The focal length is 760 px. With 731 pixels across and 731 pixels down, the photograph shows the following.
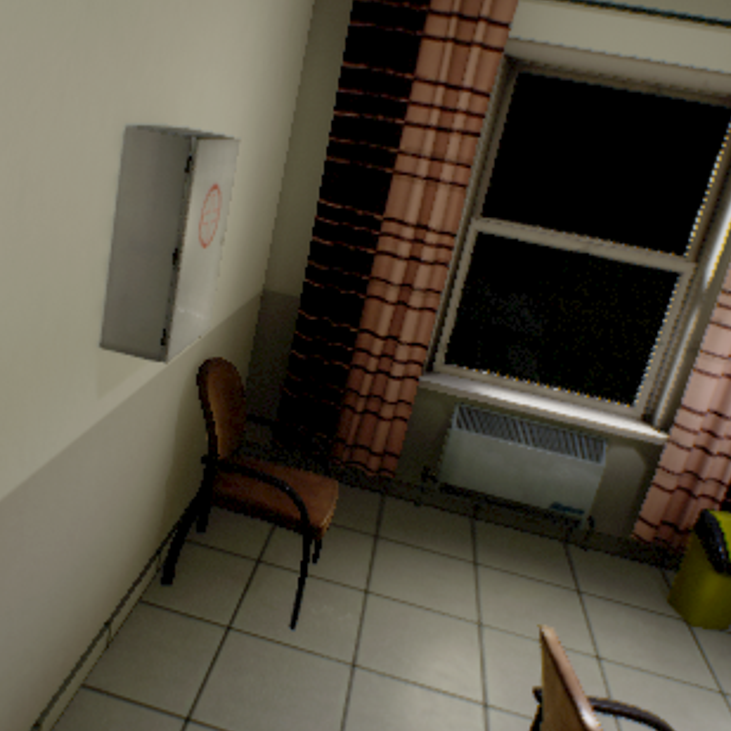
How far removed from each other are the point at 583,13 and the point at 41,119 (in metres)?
2.93

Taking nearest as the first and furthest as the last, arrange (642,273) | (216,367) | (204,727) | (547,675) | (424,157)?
1. (547,675)
2. (204,727)
3. (216,367)
4. (424,157)
5. (642,273)

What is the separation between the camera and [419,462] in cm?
429

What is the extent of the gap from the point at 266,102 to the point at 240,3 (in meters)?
0.69

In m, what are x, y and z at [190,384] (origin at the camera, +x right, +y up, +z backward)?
(-0.73, -0.08, -3.04)

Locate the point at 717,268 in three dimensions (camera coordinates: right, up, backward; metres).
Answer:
(1.65, 0.47, -3.84)

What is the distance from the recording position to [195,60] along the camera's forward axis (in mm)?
2204

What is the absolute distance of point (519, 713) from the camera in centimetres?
292

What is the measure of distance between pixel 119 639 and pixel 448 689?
125 cm

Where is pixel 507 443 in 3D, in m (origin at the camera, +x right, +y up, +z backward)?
(0.71, -0.40, -4.08)

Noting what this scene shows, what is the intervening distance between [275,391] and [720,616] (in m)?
2.43

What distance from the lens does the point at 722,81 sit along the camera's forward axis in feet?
11.8

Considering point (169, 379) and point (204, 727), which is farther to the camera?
point (169, 379)

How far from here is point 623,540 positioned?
4278 mm

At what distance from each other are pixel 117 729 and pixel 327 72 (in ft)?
9.95

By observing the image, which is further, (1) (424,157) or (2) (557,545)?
(2) (557,545)

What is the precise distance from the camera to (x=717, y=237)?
3.86 meters

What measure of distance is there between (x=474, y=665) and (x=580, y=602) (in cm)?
88

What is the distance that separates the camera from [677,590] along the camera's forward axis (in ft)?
12.8

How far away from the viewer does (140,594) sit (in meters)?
2.96

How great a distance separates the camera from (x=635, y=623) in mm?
3709

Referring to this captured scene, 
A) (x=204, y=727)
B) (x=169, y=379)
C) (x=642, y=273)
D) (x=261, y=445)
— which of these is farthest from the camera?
(x=261, y=445)

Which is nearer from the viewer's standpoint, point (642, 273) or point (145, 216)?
point (145, 216)
